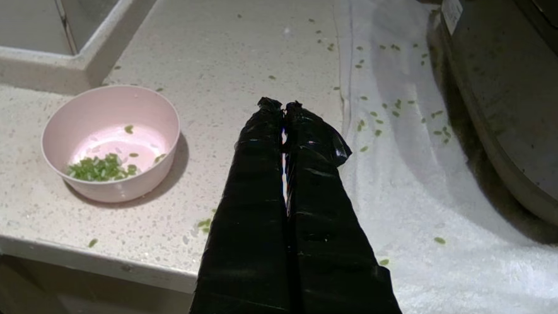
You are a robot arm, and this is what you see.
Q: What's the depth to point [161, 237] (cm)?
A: Estimated at 33.7 centimeters.
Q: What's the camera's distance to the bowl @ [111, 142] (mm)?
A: I'd estimate 396 millimeters.
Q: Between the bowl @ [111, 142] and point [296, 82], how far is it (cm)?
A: I'd say 21.7 centimeters.
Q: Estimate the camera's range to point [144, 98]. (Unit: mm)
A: The depth is 387 millimeters.
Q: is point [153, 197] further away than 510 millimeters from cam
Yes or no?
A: no
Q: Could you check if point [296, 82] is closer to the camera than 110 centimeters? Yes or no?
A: yes
